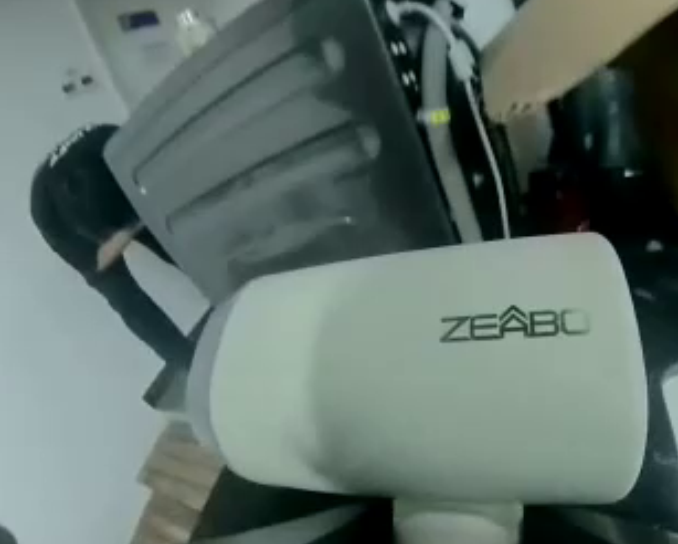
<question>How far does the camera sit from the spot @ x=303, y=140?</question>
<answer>Roughly 39.3cm.</answer>
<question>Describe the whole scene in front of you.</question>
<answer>A pale hair dryer with dark lettering fills much of the foreground, with a dark grey ridged panel behind it. Cables and a grey hose run beside the panel, and a person in dark clothes is bending over on the left near a pale wall. The view is tilted and a little blurry.</answer>
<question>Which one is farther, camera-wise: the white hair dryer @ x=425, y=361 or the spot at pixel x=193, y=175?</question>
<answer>The spot at pixel x=193, y=175.</answer>
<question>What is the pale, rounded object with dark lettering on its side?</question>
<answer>It looks like a hair dryer.</answer>
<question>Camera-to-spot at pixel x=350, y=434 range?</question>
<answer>Roughly 7.2cm.</answer>
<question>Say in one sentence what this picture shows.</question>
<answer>It shows a white ZEABO hair dryer up close in a tilted indoor view, with a dark grey ridged panel, cables and a person in dark clothing behind it.</answer>
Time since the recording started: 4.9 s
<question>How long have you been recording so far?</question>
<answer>4.9 seconds</answer>
